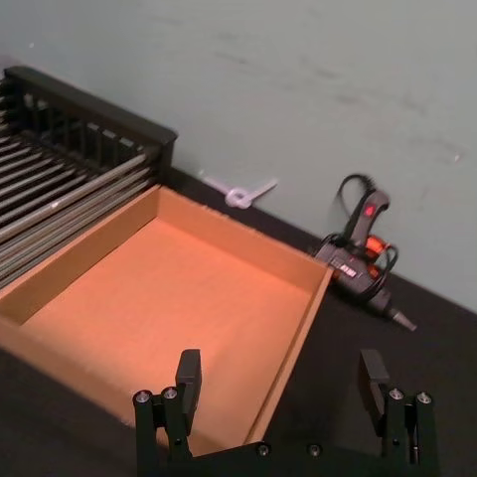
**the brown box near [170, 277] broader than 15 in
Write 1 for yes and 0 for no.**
0

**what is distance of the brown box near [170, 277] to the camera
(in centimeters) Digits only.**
36.3

